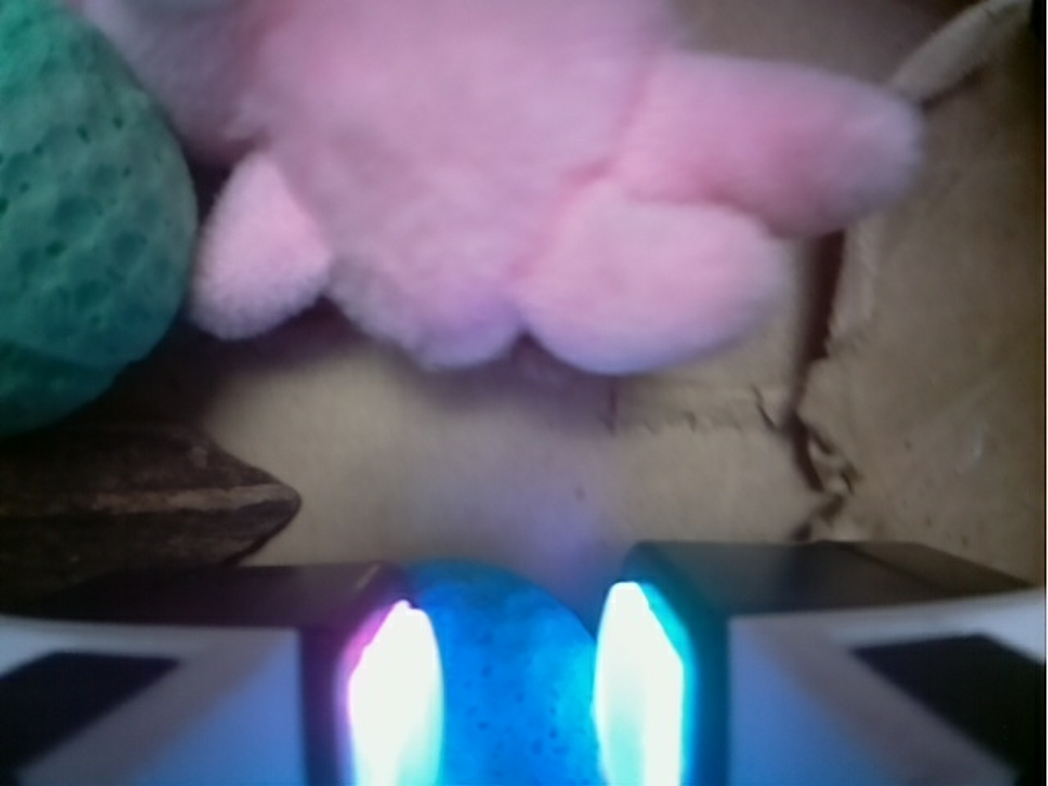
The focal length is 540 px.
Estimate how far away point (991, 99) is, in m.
0.065
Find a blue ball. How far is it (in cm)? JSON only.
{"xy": [518, 655], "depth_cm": 6.8}
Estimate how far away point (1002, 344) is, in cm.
7.0
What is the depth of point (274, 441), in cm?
6.3
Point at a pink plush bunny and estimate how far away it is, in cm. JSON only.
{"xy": [591, 195], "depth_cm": 4.4}
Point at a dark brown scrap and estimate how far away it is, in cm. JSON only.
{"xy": [100, 500], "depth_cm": 5.8}
